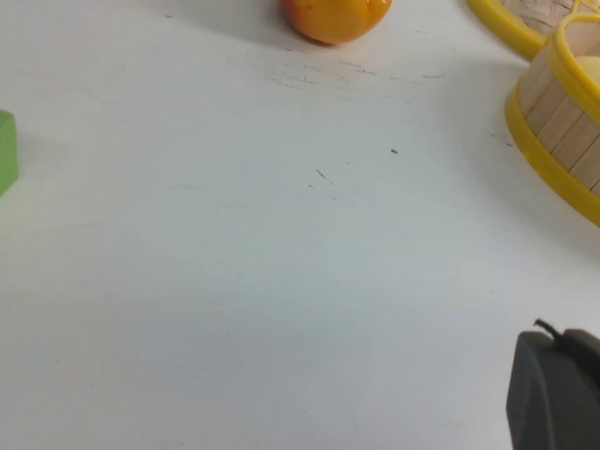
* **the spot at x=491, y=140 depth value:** 0.399 m
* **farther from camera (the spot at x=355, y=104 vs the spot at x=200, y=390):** the spot at x=355, y=104
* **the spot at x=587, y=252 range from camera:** 0.342 m
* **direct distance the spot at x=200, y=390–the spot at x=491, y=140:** 0.285 m
